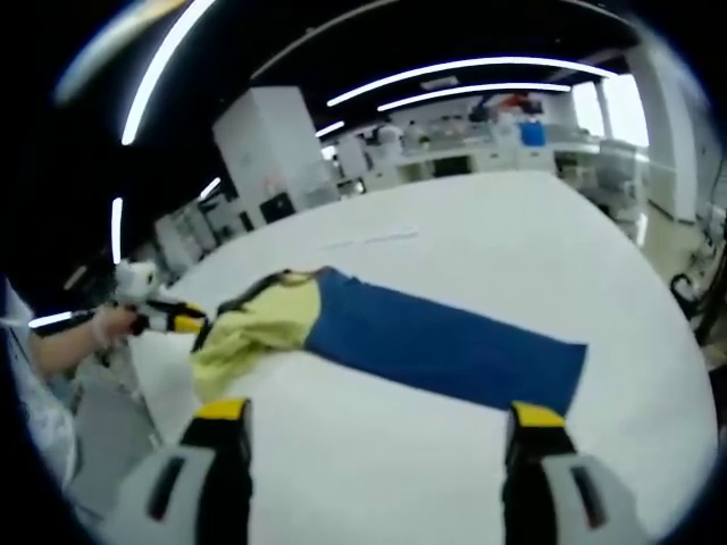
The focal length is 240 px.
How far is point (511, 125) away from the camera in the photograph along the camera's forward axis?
156.9cm

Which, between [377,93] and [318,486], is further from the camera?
[377,93]

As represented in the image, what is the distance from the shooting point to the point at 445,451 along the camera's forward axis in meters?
0.150

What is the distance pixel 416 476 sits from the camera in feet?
0.460

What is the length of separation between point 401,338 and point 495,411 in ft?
0.434

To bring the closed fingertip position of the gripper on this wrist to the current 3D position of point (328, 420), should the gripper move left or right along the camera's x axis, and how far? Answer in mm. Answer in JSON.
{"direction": "left", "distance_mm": 55}

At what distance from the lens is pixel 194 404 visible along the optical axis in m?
0.270

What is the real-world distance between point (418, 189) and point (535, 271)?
689mm

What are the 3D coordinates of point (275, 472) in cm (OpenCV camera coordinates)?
(-9.4, 17.2, 16.6)

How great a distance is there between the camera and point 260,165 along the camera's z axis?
2.535 m

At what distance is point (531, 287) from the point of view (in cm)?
25.7

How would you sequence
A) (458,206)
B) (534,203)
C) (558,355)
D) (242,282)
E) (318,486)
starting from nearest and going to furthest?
(318,486) → (558,355) → (534,203) → (458,206) → (242,282)

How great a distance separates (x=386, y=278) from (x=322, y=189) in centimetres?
277.2

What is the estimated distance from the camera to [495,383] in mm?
180

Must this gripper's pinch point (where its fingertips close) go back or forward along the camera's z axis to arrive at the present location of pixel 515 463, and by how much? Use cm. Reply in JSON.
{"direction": "back", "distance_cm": 7.1}

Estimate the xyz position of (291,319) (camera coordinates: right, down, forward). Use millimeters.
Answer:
(-116, 37, 320)

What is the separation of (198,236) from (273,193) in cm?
393.2

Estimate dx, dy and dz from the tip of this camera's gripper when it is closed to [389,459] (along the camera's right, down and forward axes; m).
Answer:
(0.001, 0.079, 0.031)

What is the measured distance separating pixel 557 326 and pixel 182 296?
4.284 ft

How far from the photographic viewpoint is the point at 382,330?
0.283m

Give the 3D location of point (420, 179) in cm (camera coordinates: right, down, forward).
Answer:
(59.4, -144.2, 274.2)

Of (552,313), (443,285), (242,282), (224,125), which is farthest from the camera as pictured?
(224,125)

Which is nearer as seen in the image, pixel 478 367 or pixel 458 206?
pixel 478 367

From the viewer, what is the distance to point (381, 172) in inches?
88.50

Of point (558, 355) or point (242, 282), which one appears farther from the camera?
point (242, 282)

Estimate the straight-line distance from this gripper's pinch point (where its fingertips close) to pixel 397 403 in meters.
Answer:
0.088

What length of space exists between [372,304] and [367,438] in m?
0.188
